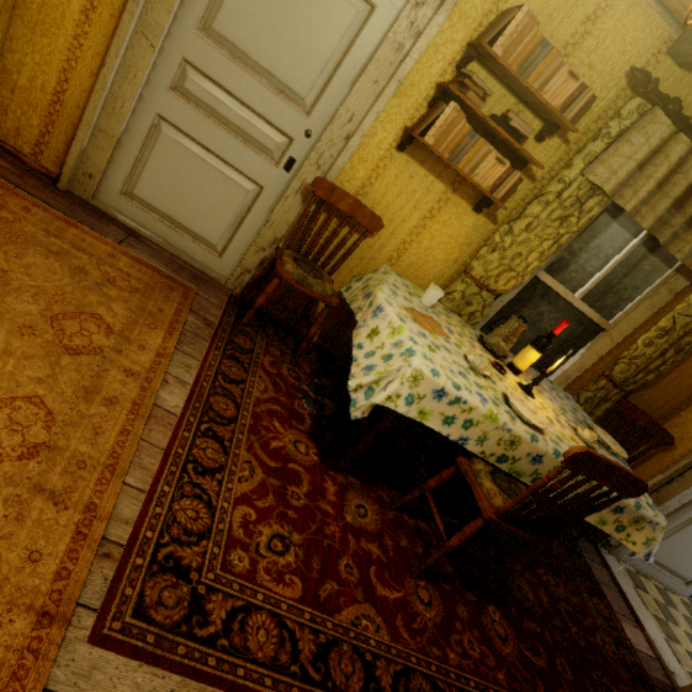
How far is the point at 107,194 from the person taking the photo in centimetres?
316

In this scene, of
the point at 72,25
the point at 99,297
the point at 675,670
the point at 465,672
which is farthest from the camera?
the point at 675,670

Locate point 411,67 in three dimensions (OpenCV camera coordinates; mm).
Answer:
(376, -1649, 2810)

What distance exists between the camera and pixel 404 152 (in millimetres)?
3098

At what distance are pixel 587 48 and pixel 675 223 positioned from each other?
1228 millimetres

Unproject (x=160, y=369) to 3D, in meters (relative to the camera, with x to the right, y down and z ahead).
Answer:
(-0.97, 0.12, 2.35)

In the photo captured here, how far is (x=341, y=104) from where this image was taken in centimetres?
297

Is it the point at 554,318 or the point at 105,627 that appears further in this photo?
the point at 554,318

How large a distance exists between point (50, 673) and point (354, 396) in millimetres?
1571

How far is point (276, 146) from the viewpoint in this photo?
3075 mm

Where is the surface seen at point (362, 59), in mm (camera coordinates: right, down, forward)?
(86, -1744, 2857)

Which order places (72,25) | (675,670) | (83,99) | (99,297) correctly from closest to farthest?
(99,297)
(72,25)
(83,99)
(675,670)

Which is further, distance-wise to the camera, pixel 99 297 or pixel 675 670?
pixel 675 670

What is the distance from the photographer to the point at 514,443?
251 cm

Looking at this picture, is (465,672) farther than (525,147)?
No

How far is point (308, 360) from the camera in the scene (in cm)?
345

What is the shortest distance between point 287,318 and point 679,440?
349cm

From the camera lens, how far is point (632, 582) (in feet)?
14.0

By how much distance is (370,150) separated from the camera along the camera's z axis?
10.1 ft

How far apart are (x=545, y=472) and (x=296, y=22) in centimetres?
294

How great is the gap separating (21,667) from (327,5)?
130 inches

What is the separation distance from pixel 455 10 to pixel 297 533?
297 centimetres

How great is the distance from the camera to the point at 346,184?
3.18 m
